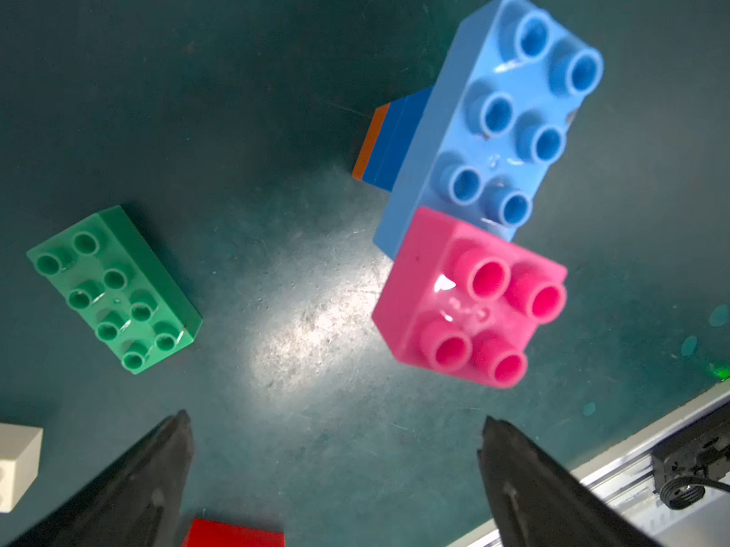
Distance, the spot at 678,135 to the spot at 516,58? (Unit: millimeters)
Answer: ~180 mm
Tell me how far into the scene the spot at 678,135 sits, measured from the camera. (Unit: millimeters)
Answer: ~182 mm
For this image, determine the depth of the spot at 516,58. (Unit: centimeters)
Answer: ~6.9 cm
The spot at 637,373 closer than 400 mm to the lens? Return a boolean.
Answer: true
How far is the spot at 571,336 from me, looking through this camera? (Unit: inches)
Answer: ~8.5 in
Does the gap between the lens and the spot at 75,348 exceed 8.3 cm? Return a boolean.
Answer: true
